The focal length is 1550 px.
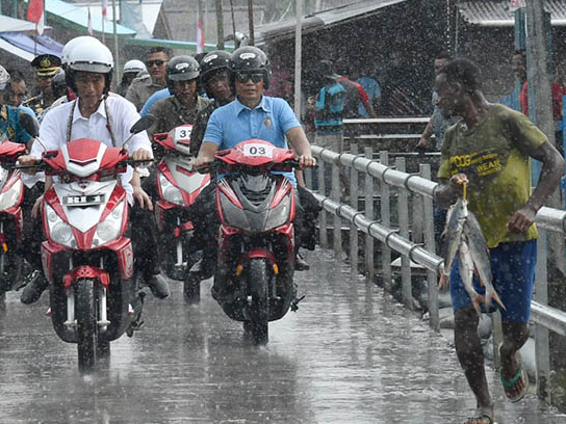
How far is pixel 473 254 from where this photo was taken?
22.4 feet

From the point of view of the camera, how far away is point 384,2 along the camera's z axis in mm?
29000

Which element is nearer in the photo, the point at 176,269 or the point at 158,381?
the point at 158,381

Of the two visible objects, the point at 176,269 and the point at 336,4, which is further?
the point at 336,4

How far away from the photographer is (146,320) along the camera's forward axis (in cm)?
1102

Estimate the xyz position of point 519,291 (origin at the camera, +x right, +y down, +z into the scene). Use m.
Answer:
(1.08, 0.36, 7.07)

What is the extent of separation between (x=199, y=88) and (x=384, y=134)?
792 centimetres

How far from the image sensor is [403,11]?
28.1 meters

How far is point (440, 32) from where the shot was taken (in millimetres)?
27819

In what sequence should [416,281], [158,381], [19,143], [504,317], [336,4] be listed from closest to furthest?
[504,317], [158,381], [19,143], [416,281], [336,4]

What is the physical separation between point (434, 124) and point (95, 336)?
780 cm

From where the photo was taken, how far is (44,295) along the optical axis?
41.6 ft

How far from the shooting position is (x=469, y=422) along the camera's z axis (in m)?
7.11

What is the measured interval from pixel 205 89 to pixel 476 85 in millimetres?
4955

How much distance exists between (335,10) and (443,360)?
906 inches

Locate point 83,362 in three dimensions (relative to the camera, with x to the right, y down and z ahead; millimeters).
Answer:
(-1124, 848, 8725)

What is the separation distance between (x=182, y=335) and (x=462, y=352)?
3.48 meters

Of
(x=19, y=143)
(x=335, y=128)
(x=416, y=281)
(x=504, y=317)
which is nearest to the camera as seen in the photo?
(x=504, y=317)

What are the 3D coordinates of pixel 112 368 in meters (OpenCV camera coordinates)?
(-0.99, 0.91, 9.03)

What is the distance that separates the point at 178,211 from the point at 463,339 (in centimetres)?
510

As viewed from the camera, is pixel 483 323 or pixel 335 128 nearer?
pixel 483 323

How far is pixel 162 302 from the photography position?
12.0 m

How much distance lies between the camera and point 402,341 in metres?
9.86
